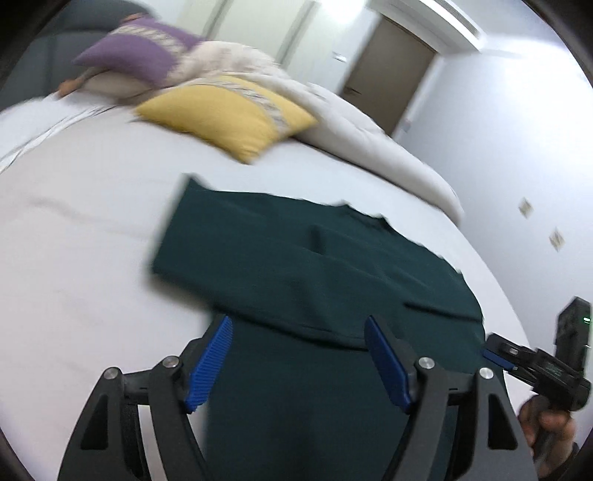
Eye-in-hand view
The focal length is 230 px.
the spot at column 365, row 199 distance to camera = 22 inches
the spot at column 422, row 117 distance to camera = 83 inches
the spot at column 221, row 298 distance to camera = 7 inches
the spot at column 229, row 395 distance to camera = 5 inches
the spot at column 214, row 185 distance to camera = 13 inches
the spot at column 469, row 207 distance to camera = 55 inches
